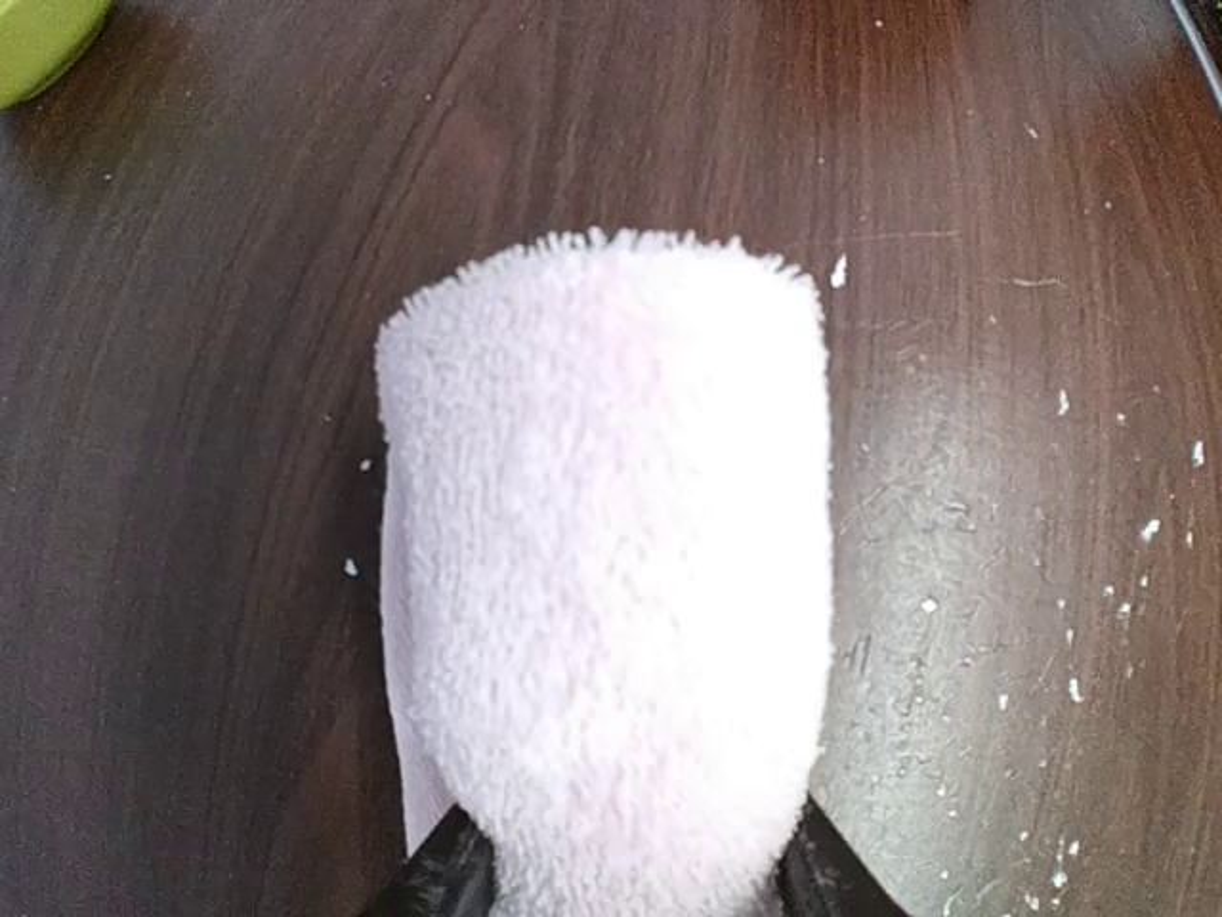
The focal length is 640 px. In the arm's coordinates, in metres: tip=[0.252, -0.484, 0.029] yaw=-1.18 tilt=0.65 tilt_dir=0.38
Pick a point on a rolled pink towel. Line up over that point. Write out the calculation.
Rolled pink towel: pixel (602, 575)
Spot straight below the gripper: (634, 810)
Offset right in the image ≈ -0.004 m
Offset up in the image ≈ 0.035 m
Image right, in the arm's axes = (cos(yaw), sin(yaw)) = (cos(-1.18), sin(-1.18)) = (0.381, -0.925)
Image up, in the arm's axes = (-sin(yaw), cos(yaw)) = (0.925, 0.381)
Move = offset right × image right + offset up × image up = -0.004 × (0.381, -0.925) + 0.035 × (0.925, 0.381) = (0.031, 0.017) m
Target = tip + move = (0.252, -0.484) + (0.031, 0.017) = (0.283, -0.467) m
Length of the move = √(0.031² + 0.017²) = 0.035 m
Lined up before the move (within 0.02 m)? 0.035 ≥ 0.02, so no
